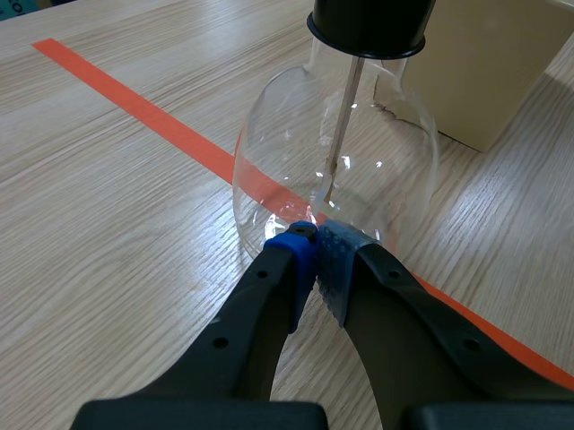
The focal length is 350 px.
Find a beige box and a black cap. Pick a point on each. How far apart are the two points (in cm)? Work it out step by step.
Beige box: at (489, 49), depth ≈ 22.1 cm
Black cap: at (371, 29), depth ≈ 10.3 cm
Difference across the image ≈ 11.5 cm
Depth difference = 22.1 - 10.3 = 11.8 cm
Total distance = √(difference across the image² + depth difference²) = √(11.5² + 11.8²) = 16.5 cm
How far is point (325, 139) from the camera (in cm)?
13.1
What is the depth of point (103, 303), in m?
0.172
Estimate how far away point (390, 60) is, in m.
0.111
